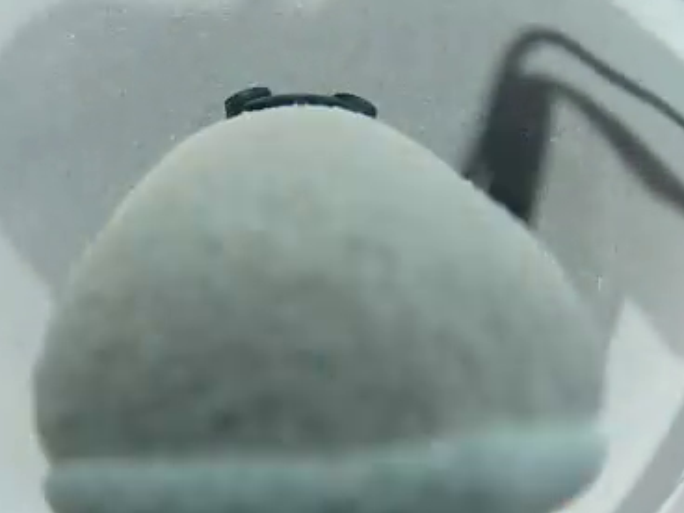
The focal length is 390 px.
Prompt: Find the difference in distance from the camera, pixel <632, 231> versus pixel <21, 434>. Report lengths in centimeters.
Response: Approx. 4.1 centimeters

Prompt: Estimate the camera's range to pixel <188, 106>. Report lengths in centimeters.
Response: Approx. 12.2 centimeters

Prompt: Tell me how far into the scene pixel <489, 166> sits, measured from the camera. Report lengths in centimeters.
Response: Approx. 14.3 centimeters

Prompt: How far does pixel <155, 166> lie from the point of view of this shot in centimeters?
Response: Approx. 12.2 centimeters

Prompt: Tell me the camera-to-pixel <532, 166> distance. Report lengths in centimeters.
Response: Approx. 14.7 centimeters

